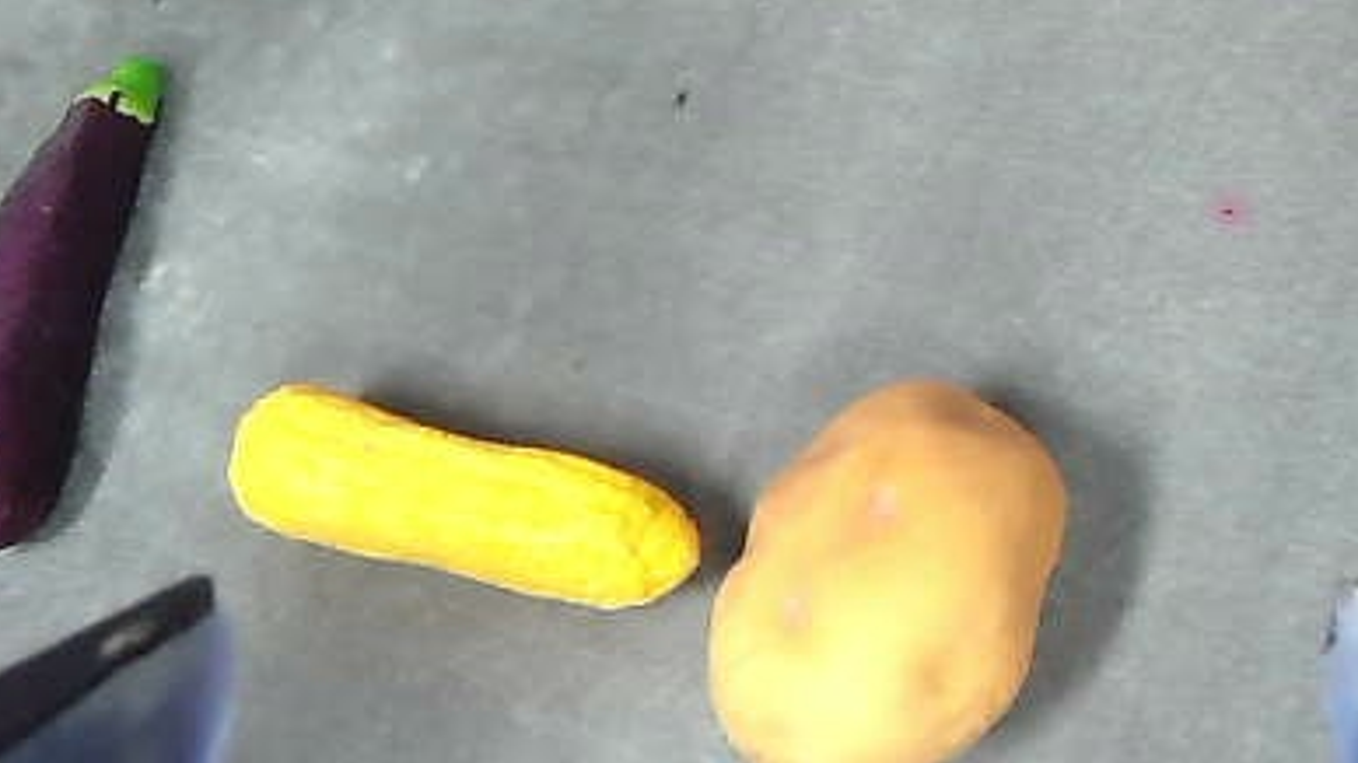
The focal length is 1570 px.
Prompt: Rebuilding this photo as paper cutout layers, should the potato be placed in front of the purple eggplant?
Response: Yes

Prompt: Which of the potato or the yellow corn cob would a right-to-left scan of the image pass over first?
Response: The potato

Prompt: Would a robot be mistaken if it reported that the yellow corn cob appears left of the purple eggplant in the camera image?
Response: Yes

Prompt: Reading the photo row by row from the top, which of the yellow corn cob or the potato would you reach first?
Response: The yellow corn cob

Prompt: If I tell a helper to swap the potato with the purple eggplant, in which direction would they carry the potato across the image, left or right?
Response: Left

